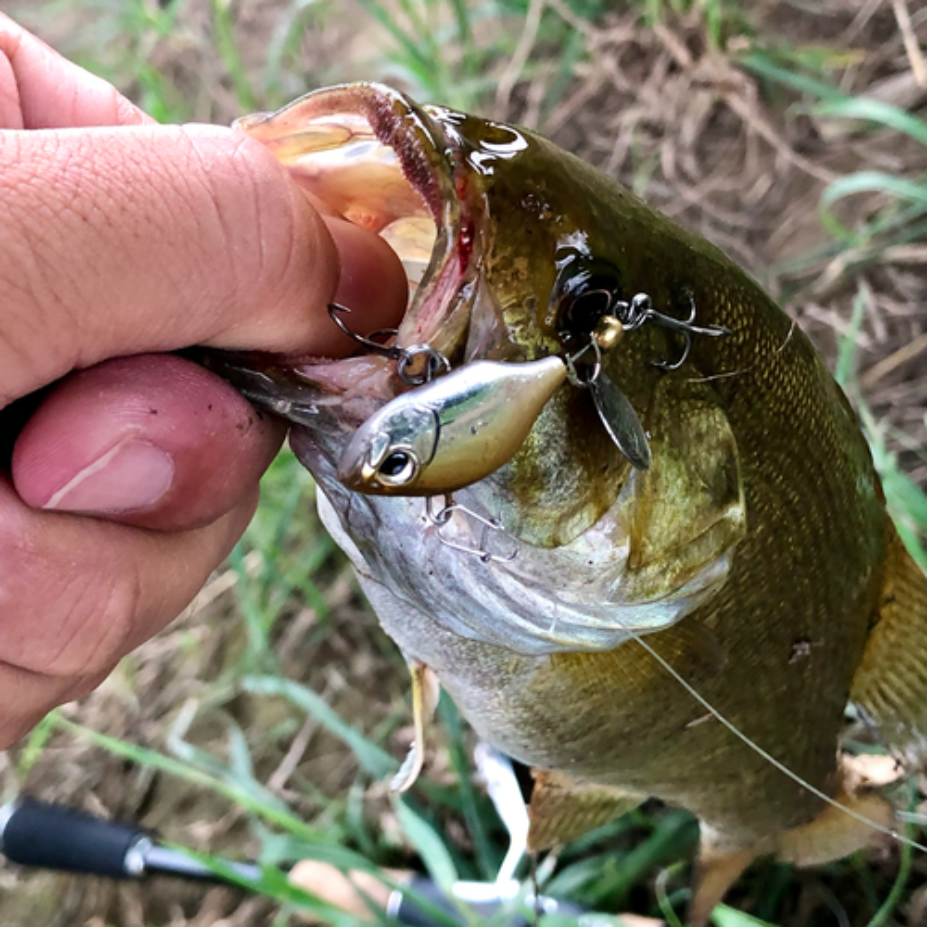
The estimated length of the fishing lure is 0.04 meters.
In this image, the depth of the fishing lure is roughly 0.19 meters.
